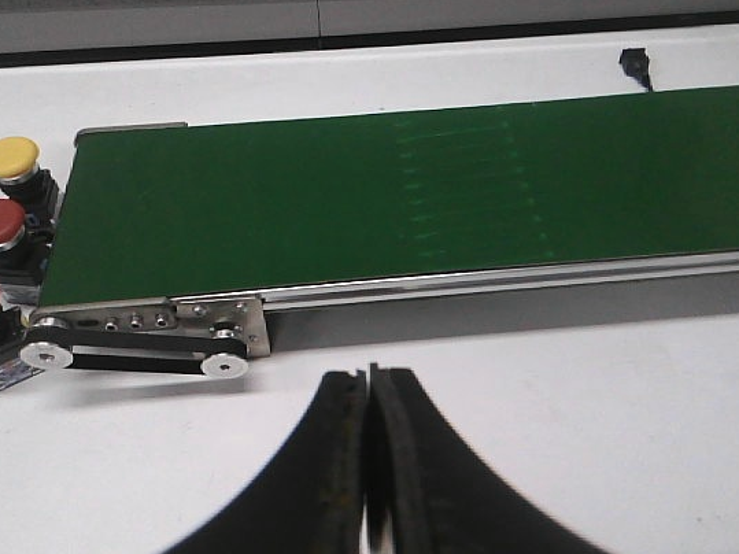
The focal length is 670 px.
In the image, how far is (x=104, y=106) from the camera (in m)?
0.59

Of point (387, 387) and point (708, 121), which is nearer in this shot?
point (387, 387)

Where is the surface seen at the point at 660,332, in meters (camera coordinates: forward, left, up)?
(0.454, -0.194, -0.037)

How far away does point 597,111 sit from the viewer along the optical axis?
1.573 feet

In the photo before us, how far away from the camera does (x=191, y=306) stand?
391 mm

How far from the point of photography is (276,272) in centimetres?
39.9

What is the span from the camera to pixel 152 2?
0.59m

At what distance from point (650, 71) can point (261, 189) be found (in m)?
0.39

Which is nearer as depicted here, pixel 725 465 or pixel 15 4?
pixel 725 465

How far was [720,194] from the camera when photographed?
431 mm

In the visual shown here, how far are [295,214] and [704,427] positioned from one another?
282 mm

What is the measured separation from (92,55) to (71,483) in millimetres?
419

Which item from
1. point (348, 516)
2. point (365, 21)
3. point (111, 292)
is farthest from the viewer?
point (365, 21)

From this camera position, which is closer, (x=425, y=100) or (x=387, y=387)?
(x=387, y=387)

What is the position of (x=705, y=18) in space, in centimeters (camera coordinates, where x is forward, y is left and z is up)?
(66.0, -32.8, 25.3)

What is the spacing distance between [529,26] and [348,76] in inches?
7.37

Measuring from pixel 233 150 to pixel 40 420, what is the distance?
21.1 cm

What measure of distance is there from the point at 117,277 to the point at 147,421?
9.2 cm

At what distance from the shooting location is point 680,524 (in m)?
0.38

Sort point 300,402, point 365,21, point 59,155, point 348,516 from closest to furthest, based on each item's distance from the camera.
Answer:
point 348,516
point 300,402
point 59,155
point 365,21

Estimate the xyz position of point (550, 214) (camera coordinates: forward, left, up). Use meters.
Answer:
(0.423, -0.114, 0.039)

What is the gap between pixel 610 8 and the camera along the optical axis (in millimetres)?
644

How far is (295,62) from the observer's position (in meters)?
0.63
